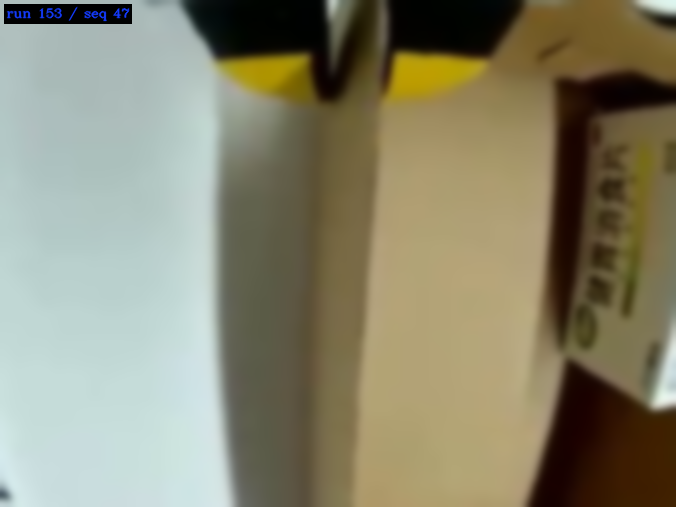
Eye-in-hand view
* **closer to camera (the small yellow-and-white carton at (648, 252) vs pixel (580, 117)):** small yellow-and-white carton at (648, 252)
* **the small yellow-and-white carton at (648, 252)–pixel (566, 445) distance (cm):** 12
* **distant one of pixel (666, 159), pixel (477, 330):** pixel (477, 330)
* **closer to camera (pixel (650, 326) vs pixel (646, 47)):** pixel (646, 47)
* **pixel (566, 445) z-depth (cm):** 19
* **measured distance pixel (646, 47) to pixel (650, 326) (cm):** 10
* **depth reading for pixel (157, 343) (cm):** 15
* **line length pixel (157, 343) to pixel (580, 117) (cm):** 20
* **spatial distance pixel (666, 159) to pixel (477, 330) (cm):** 11
